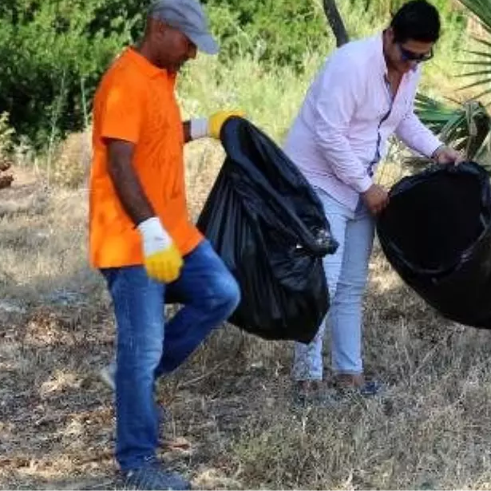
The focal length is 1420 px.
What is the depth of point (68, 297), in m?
7.037
